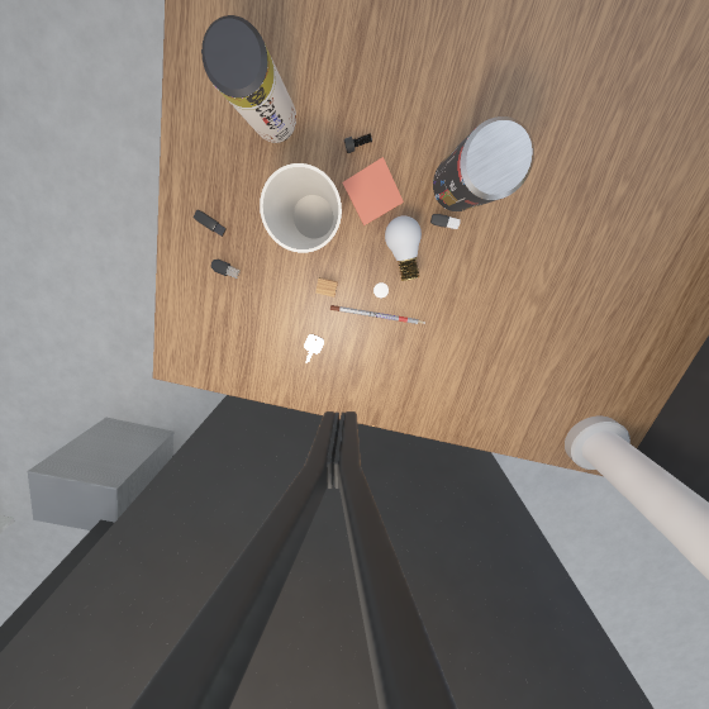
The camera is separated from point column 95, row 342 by 146.4 centimeters.
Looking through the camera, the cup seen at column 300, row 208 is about 40.7 centimeters away.
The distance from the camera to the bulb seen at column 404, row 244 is 38.4 centimeters.
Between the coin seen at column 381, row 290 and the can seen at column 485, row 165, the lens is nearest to the can.
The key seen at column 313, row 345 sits 46.7 centimeters from the camera.
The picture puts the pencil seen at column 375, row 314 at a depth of 44.8 centimeters.
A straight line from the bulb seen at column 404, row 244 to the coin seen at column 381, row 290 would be 7.6 centimeters long.
